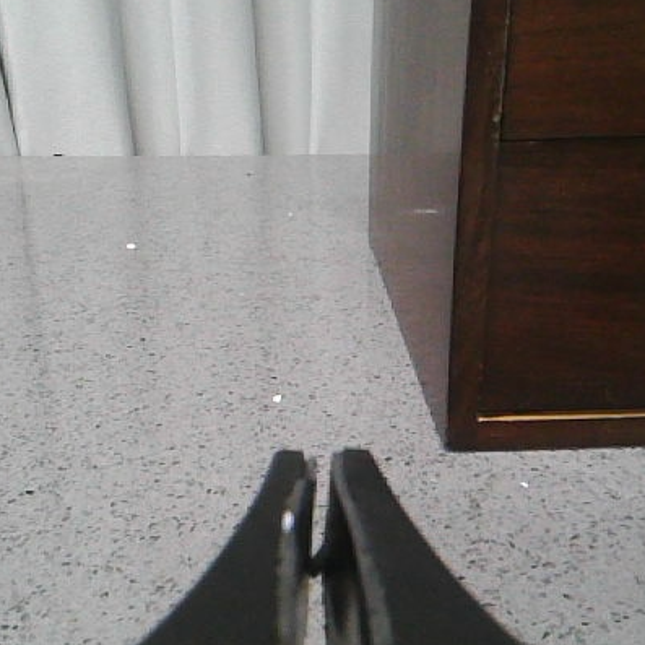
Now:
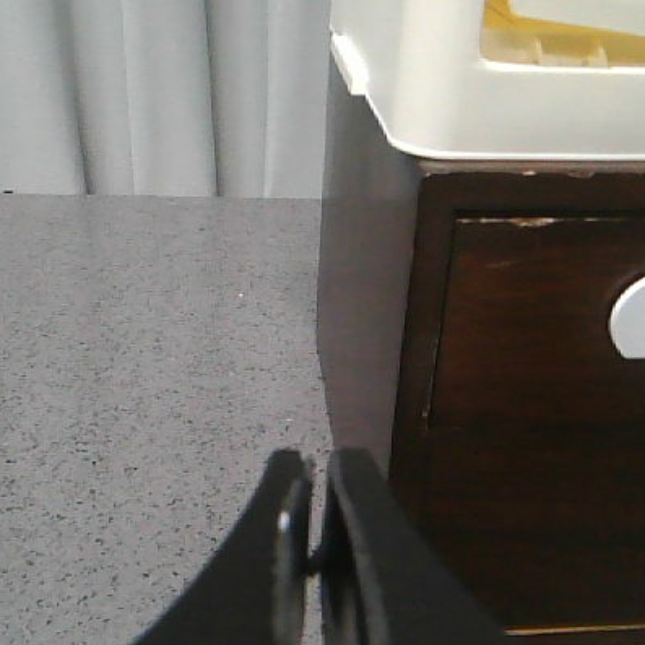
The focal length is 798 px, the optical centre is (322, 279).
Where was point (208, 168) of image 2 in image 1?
[254, 125]
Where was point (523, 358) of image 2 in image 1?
[602, 45]
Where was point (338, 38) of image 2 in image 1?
out of view
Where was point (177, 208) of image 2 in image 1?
[224, 164]
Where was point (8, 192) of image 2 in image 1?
[58, 155]
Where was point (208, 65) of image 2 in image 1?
[252, 18]
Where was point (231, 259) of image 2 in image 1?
[279, 193]
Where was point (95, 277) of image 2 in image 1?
[142, 207]
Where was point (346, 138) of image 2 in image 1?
out of view
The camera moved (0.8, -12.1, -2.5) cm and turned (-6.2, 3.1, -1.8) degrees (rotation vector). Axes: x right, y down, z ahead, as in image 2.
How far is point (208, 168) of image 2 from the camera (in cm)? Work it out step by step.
Match in image 1: (254, 125)
Lens distortion: small
With the camera's turn undone = (254, 125) rotated by (6.2, -3.1, 1.8) degrees = (214, 29)
Shift in y = 29 - 168 = -139 px
Pixels from centre = 29 - 279 = -250 px
Depth = (focal length × move down - pixels from centre × move ahead) / shift = (798 × (-12.1) - (-250) × (-2.5)) / (-139) = (-9655.8 - 625) / (-139) = -10280.8 / (-139) = 74.0 cm
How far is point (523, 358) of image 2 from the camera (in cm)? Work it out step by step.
Match in image 1: (602, 45)
Lens distortion: small
With the camera's turn undone = (602, 45) rotated by (6.2, -3.1, 1.8) degrees = (573, -38)
Shift in y = -38 - 358 = -396 px
Pixels from centre = -38 - 279 = -317 px
Depth = (focal length × move down - pixels from centre × move ahead) / shift = (798 × (-12.1) - (-317) × (-2.5)) / (-396) = (-9655.8 - 792.5) / (-396) = -10448.3 / (-396) = 26.4 cm
